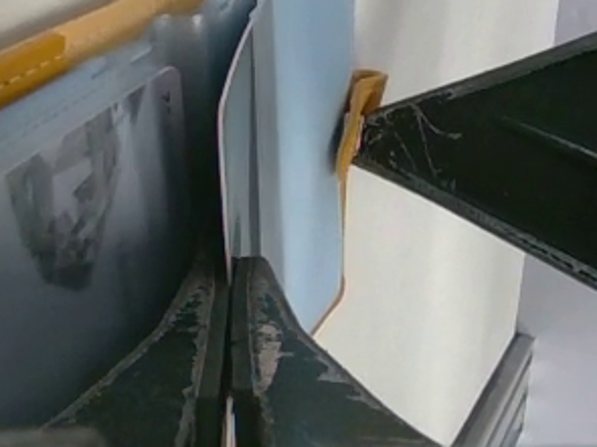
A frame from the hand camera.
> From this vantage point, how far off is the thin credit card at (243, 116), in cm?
Roughly 15.8 cm.
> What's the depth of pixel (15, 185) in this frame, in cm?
Roughly 10.0 cm.
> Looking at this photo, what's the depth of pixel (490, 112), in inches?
Roughly 7.8 in.
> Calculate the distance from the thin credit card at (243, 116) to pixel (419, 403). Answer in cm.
Roughly 23.4 cm.
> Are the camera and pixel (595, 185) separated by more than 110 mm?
Yep.
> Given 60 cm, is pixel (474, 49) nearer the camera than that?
Yep.
